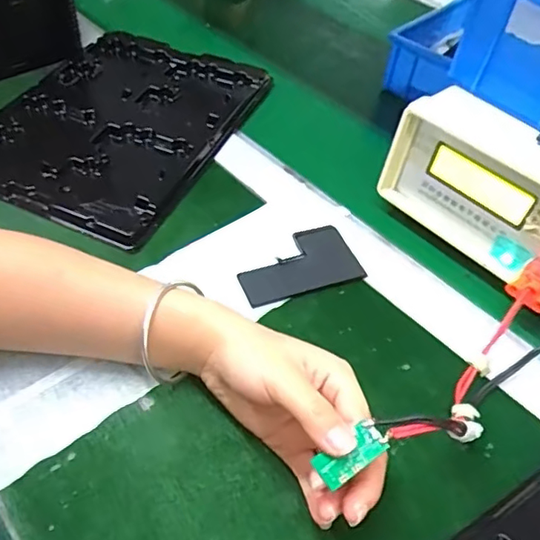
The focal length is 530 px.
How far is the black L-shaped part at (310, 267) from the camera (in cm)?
42.7
